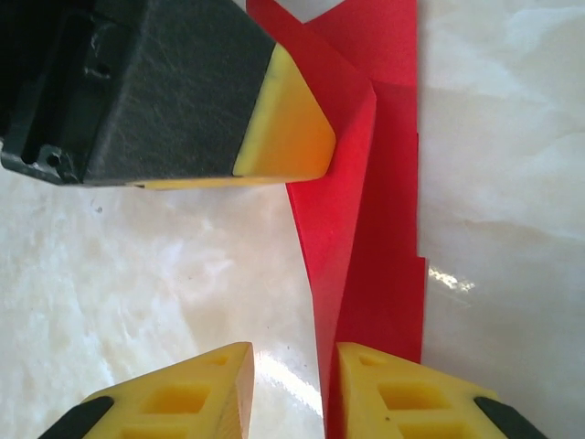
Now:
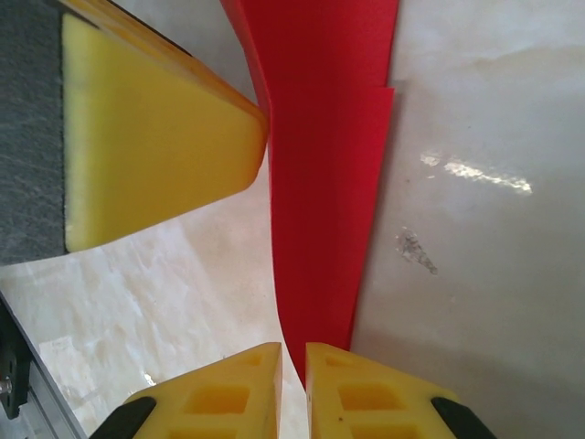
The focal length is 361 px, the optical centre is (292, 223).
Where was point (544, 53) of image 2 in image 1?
[507, 224]
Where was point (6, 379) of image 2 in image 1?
out of view
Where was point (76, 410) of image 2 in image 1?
out of view
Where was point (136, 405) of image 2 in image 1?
on the gripper
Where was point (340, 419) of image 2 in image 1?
on the gripper
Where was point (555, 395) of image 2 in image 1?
out of view
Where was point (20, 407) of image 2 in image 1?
out of view
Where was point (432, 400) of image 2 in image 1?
on the gripper
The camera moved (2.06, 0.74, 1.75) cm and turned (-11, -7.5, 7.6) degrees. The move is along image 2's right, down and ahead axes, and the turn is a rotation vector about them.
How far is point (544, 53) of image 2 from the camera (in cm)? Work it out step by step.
Match in image 1: (507, 224)
Lens distortion: small
Corrected for the turn = (507, 224) rotated by (11, 7.5, -7.6) degrees = (577, 115)
Parallax in y = 115 - 53 = 62 px
Pixels from centre = 115 - 223 = -108 px
Depth = (focal length · move down - pixels from centre · move ahead) / parallax = (361 · 0.74 - (-108) · 1.75) / 62 = (267.14 - (-189)) / 62 = 456.14 / 62 = 7.4 cm
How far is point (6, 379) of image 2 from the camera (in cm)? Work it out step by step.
Match in image 1: out of view, so can't triangulate
Estimated depth ≈ 29.3 cm
